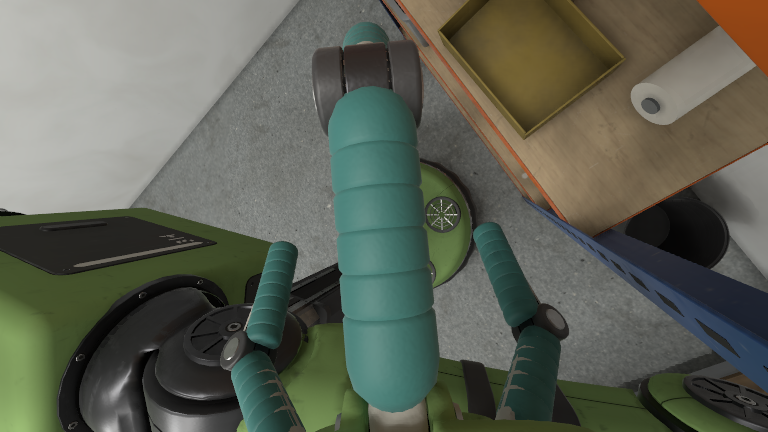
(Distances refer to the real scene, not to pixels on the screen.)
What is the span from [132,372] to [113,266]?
108 mm

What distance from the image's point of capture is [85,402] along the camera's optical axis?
18.3 cm

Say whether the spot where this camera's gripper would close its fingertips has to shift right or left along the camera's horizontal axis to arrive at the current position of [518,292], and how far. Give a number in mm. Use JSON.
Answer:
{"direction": "right", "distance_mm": 54}

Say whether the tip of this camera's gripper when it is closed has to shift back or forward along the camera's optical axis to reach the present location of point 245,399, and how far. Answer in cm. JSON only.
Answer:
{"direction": "back", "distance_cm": 3.5}

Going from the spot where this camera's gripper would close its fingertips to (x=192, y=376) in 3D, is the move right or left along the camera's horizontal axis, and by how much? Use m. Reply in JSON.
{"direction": "left", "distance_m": 0.101}

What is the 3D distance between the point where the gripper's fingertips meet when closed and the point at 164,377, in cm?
15.6

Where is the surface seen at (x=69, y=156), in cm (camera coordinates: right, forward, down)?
(-160.2, 156.5, -30.3)

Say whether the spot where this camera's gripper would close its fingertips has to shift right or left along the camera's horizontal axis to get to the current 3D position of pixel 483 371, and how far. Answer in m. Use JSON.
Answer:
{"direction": "right", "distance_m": 0.067}

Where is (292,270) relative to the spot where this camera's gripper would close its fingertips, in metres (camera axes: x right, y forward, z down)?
(-0.041, 0.009, 0.035)

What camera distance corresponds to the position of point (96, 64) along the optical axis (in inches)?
49.94

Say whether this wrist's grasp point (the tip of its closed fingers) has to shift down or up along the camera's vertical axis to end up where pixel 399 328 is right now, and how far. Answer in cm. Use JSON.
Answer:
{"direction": "down", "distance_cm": 2.4}

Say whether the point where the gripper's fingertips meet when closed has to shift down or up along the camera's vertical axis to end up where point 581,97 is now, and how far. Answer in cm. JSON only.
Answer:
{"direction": "up", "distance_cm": 13.2}

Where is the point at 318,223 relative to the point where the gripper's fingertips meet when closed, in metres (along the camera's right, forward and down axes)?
(-0.347, 1.501, 0.049)

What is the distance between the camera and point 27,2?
3.262 ft

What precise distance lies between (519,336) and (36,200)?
8.223 ft

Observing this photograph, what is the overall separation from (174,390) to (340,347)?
0.296 ft

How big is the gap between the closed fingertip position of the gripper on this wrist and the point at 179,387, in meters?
0.148

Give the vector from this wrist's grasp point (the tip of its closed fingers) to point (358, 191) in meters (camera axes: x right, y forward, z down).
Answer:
(-0.002, -0.091, 0.006)

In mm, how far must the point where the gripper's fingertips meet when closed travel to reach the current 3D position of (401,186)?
91

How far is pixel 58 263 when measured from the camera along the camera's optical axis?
233 millimetres
